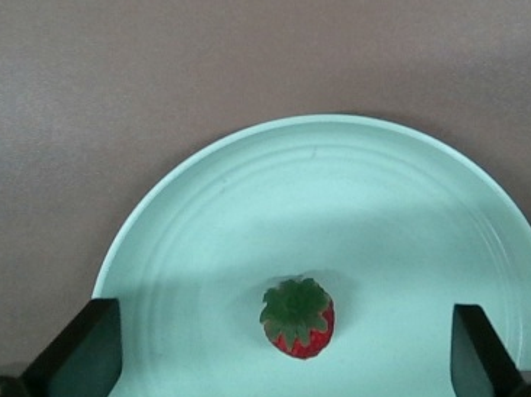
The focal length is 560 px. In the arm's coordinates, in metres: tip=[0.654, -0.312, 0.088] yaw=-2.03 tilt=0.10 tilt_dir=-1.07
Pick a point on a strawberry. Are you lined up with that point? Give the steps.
Strawberry: pixel (296, 318)
Spot straight below the gripper: (288, 260)
Offset right in the picture ~ 0.003 m
Offset up in the picture ~ -0.017 m
Picture right, in the arm's axes = (cos(yaw), sin(yaw)) = (cos(-2.03), sin(-2.03)) = (-0.443, -0.896)
Picture up, in the arm's axes = (-sin(yaw), cos(yaw)) = (0.896, -0.443)
Move = offset right * picture right + offset up * picture up = 0.003 * (-0.443, -0.896) + (-0.017) * (0.896, -0.443) = (-0.017, 0.005) m
New position = tip + move = (0.654, -0.312) + (-0.017, 0.005) = (0.637, -0.307) m
Length of the move = sqrt((-0.017)**2 + 0.005**2) = 0.018 m
Lined up (within 0.02 m)? 0.018 < 0.02, so yes
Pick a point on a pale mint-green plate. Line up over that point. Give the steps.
Pale mint-green plate: pixel (357, 203)
Spot straight below the gripper: (288, 260)
Offset right in the picture ~ 0.032 m
Offset up in the picture ~ 0.026 m
Picture right, in the arm's axes = (cos(yaw), sin(yaw)) = (cos(-2.03), sin(-2.03)) = (-0.443, -0.896)
Picture up, in the arm's axes = (-sin(yaw), cos(yaw)) = (0.896, -0.443)
Move = offset right * picture right + offset up * picture up = 0.032 * (-0.443, -0.896) + 0.026 * (0.896, -0.443) = (0.009, -0.040) m
New position = tip + move = (0.654, -0.312) + (0.009, -0.040) = (0.663, -0.352) m
Length of the move = sqrt(0.009**2 + (-0.040)**2) = 0.041 m
Lined up before moving (within 0.02 m)? 0.041 >= 0.02, so no
